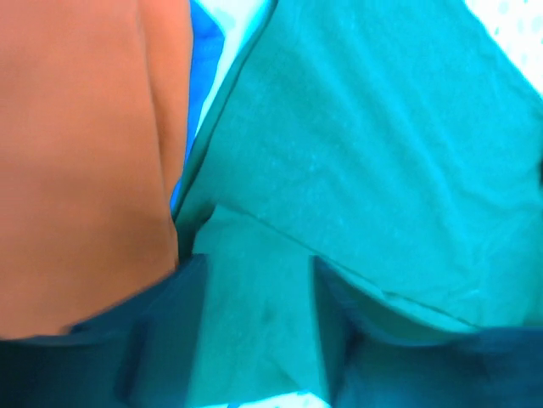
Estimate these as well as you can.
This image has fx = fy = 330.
Would a person carrying the green cloth at 370,139 over to the orange cloth at 95,71 have to move it toward the right or the left side of the photo?

left

Is advancing the gripper 6.3 centimeters enough to take its fingertips past the green cloth at 370,139? Answer yes or no.

no

Would carrying the orange cloth at 95,71 to the green cloth at 370,139 move it farther from the camera or closer to the camera?

farther

